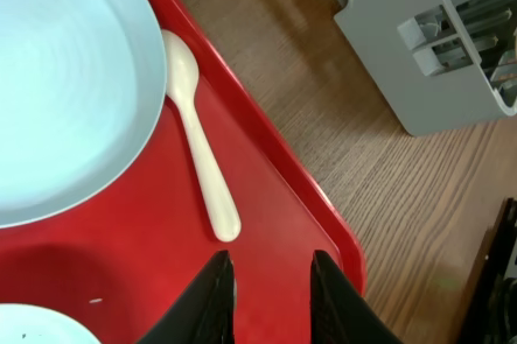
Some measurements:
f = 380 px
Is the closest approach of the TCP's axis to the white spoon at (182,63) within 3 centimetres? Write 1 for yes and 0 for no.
0

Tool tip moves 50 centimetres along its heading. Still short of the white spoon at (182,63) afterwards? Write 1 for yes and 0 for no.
0

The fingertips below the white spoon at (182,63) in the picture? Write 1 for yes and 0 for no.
1

